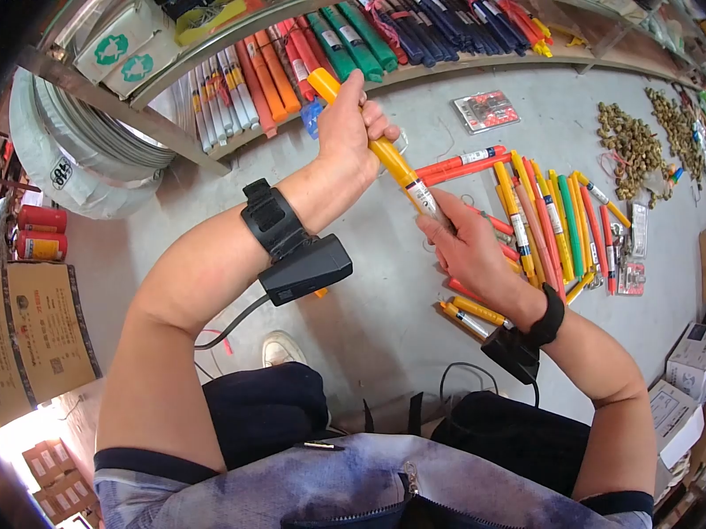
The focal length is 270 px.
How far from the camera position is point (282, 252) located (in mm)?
207

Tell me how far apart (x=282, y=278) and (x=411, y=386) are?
0.432 meters

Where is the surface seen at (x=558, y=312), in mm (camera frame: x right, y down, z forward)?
(188, 45, 195)

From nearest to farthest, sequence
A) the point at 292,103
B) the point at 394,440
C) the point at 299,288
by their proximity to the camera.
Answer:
the point at 299,288, the point at 394,440, the point at 292,103

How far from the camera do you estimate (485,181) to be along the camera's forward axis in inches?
19.76

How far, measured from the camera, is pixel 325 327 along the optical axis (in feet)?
1.724

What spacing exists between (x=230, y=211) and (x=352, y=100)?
0.138m

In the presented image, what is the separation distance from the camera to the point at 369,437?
23.3cm

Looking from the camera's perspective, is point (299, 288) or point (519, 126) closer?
point (299, 288)

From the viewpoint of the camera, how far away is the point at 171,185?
0.563 m

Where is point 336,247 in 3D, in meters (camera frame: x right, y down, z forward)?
(-0.012, -0.013, 0.207)

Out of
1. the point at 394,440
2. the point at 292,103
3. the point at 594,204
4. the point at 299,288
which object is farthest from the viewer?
the point at 594,204

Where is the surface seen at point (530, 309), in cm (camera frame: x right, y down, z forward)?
(15.9, 4.1, 20.4)

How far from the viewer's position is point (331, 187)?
21.0 centimetres

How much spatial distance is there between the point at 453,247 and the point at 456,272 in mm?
23

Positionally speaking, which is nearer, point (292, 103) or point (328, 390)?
point (292, 103)

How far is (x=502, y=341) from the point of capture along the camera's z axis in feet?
0.760

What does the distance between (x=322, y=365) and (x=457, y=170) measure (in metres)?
0.481

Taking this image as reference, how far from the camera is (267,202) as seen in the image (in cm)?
19.4

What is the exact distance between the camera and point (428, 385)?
50.6 cm

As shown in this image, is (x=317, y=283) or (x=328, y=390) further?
(x=328, y=390)

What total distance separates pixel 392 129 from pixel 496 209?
385 mm

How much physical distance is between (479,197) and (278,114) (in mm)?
424
